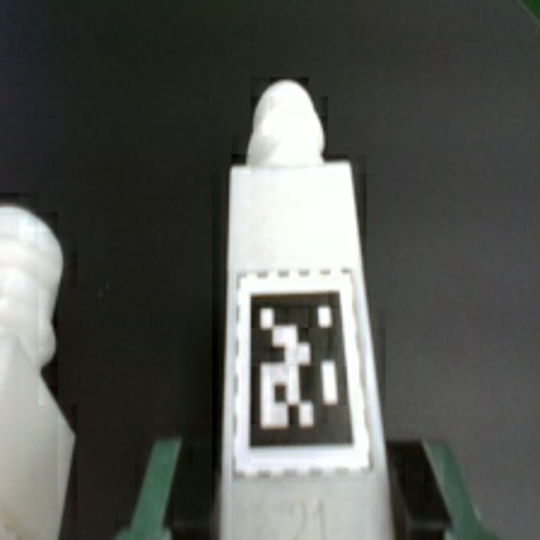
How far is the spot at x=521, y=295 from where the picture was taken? 0.117 metres.
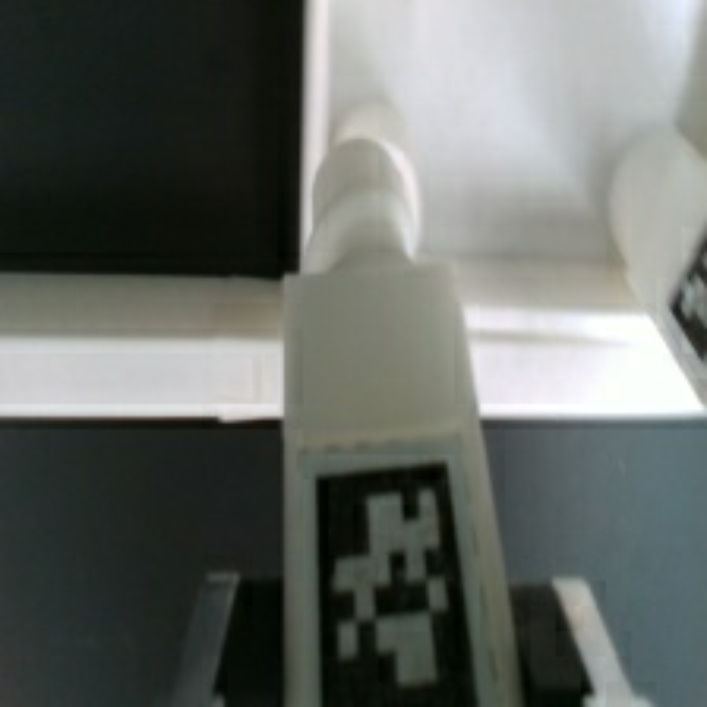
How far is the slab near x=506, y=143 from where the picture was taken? 0.197 metres.
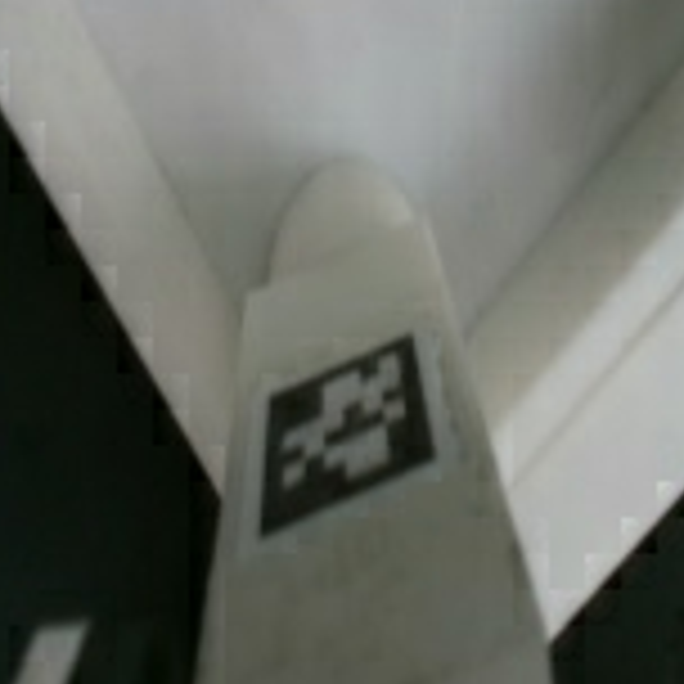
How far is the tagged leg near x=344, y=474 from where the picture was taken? 0.083 metres.
